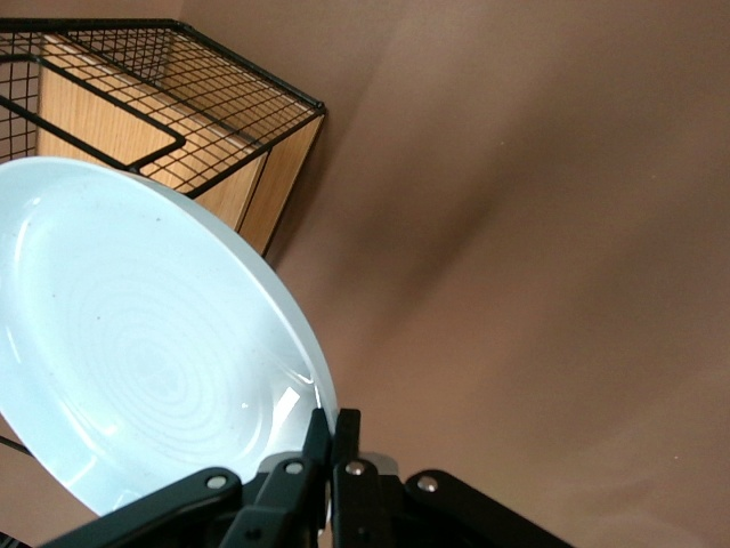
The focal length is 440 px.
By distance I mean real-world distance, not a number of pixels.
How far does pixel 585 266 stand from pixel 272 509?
44.2 centimetres

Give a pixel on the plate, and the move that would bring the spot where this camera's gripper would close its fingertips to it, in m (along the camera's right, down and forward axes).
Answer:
(126, 343), offset (-0.094, -0.031, 0.026)

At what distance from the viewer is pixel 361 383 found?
0.607m

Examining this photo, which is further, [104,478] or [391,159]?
[391,159]

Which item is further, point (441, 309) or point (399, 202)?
point (441, 309)

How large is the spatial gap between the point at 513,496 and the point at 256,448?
612 mm

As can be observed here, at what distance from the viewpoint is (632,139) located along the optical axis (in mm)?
387

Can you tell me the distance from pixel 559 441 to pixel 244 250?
1.929 feet

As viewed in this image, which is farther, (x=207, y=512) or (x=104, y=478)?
(x=104, y=478)

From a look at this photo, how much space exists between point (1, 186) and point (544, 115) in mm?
389

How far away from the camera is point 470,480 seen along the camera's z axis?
67.1 cm

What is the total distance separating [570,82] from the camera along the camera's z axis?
0.374 meters

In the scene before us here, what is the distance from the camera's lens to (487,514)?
0.324 ft

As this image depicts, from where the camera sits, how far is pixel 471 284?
0.495 m

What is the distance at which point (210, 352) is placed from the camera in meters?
0.178

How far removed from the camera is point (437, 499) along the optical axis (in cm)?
10.4

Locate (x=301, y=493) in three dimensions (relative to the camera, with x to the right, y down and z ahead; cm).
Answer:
(-1.6, 5.3, 10.7)

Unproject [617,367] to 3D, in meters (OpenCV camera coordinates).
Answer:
(0.293, 0.107, 0.513)
